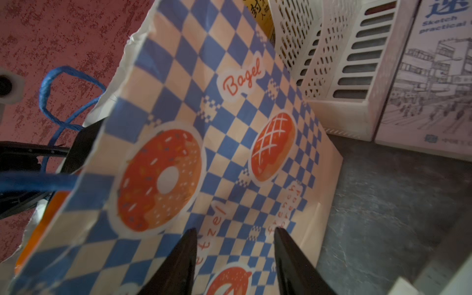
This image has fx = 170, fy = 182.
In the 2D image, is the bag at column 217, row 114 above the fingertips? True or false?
true

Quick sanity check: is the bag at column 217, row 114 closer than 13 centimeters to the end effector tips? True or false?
true

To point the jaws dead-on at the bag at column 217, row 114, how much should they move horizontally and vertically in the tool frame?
left 1.0 centimeters, up 6.1 centimeters

